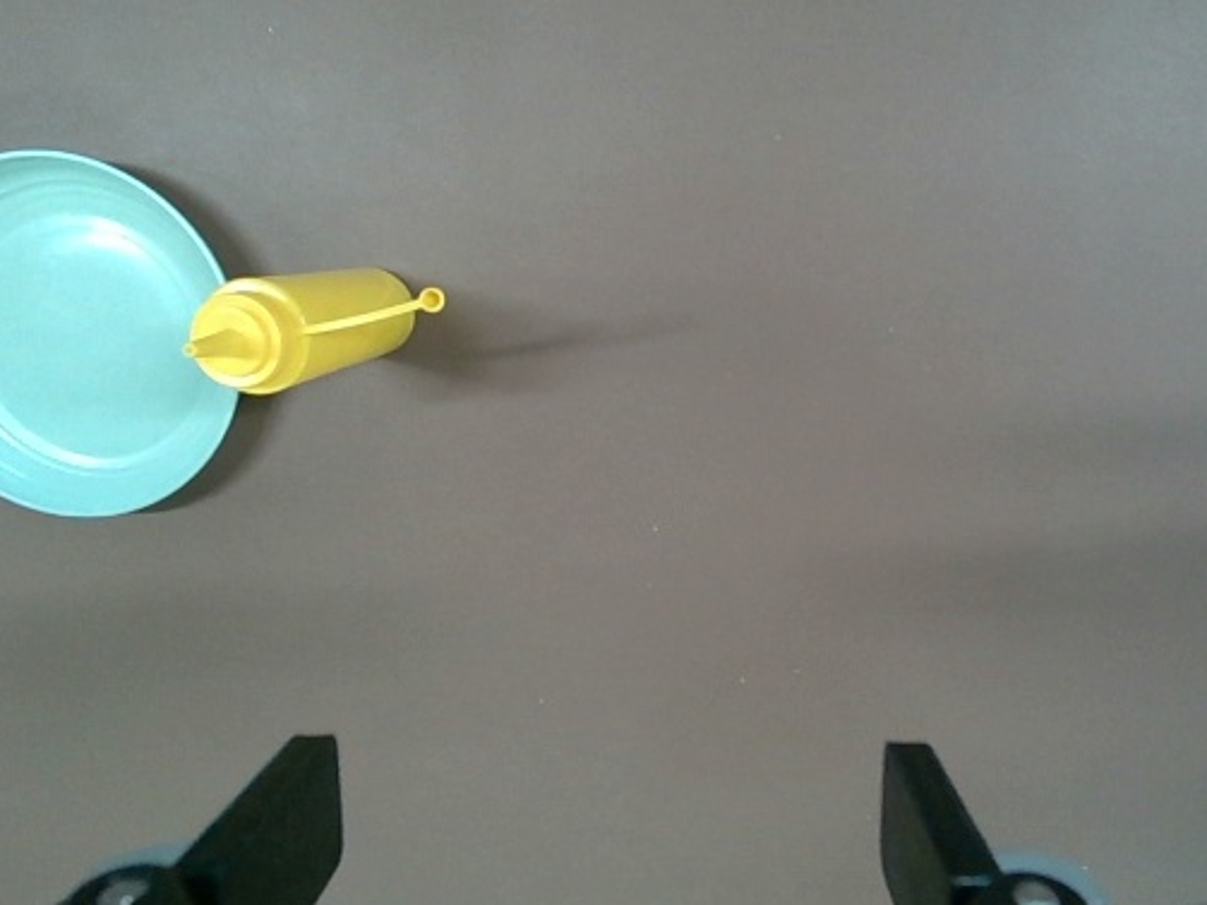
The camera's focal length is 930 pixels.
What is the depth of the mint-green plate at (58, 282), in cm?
50.9
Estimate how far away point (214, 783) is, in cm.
57.7
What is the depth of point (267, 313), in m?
0.372
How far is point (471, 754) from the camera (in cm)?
56.5
